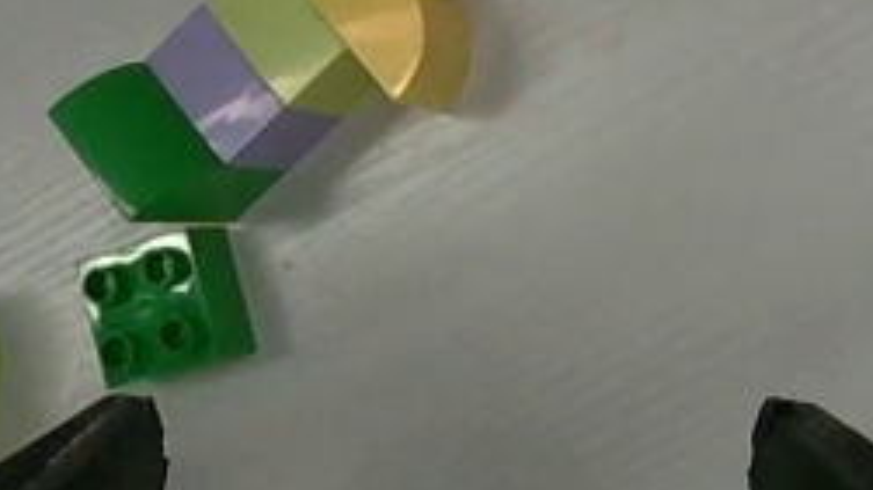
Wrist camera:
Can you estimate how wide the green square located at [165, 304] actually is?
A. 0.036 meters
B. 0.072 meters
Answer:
A.
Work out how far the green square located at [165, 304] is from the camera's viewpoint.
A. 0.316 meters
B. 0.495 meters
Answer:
A.
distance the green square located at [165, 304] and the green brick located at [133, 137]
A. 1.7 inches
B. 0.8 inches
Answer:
A.
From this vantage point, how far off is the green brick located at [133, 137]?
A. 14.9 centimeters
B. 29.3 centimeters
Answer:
B.
